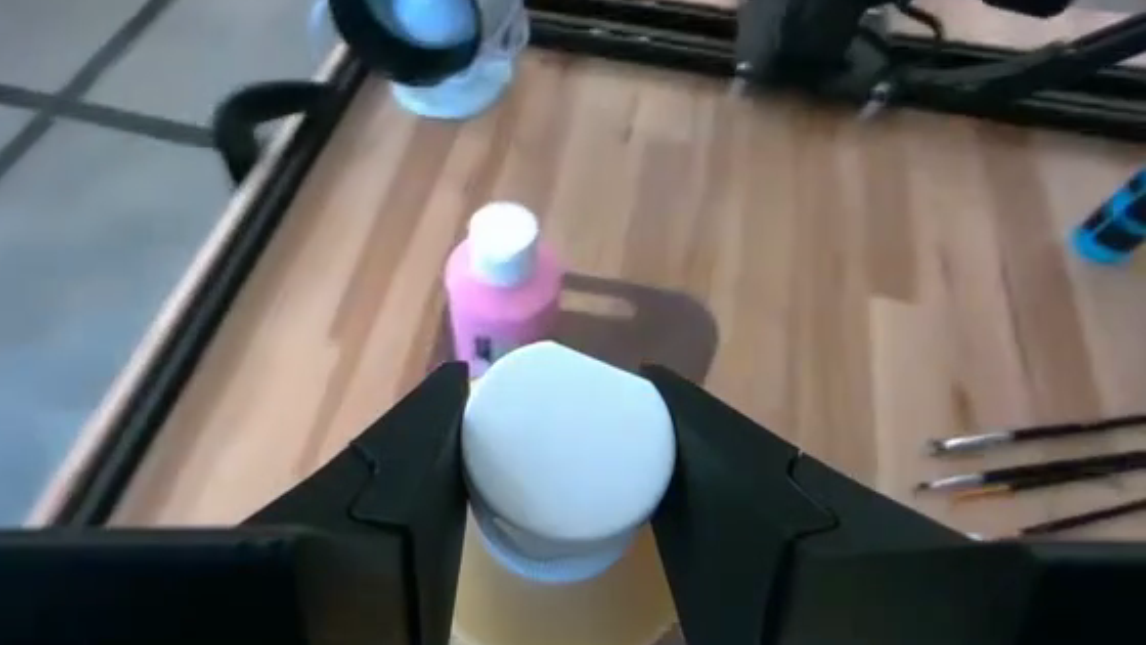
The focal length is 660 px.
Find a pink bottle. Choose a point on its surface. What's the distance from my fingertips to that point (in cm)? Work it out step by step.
Where the fingertips would meet: pixel (556, 408), depth ~ 11.0 cm
Pink bottle: pixel (502, 269), depth ~ 26.8 cm
Forward = object depth - fingertip depth = 26.8 - 11.0 = 15.8 cm
Right of the fingertips ~ -0.7 cm
Down from the fingertips ~ -2.8 cm
Distance = sqrt(forward**2 + right**2 + down**2) = sqrt(15.8**2 + (-0.7)**2 + (-2.8)**2) = 16.1 cm
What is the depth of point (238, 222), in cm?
46.7
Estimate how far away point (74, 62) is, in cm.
205.0
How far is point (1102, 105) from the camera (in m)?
0.527
